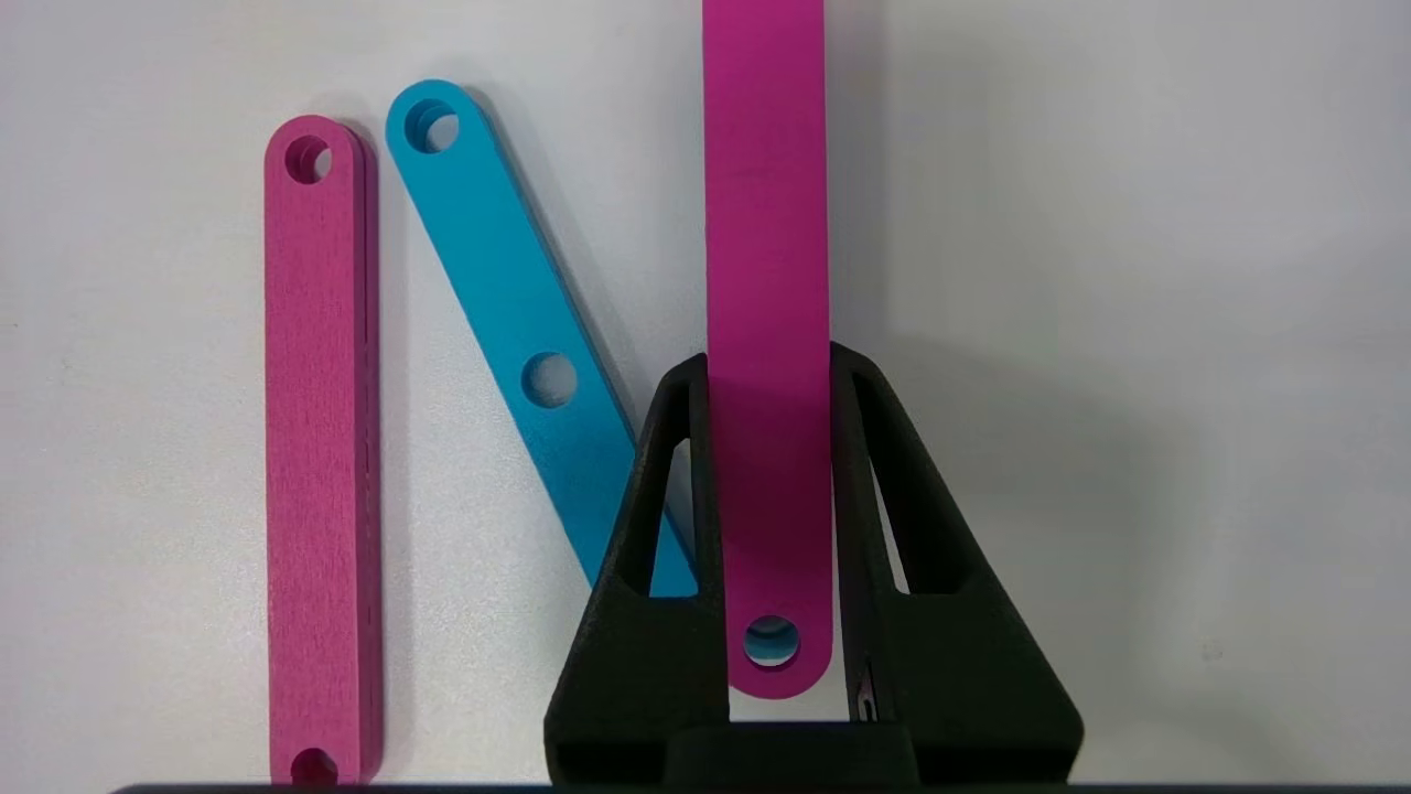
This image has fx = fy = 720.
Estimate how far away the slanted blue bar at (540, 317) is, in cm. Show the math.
Physical span ≈ 1.9 cm
Edges: (479, 346), (576, 302)
Apparent span = √((576 − 479)² + (346 − 302)²) = 107 px
Depth = focal length × physical span ÷ apparent span = 720 × 1.9 ÷ 107 = 12.8 cm
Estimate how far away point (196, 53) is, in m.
0.14
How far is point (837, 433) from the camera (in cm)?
11.1
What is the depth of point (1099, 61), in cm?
12.7
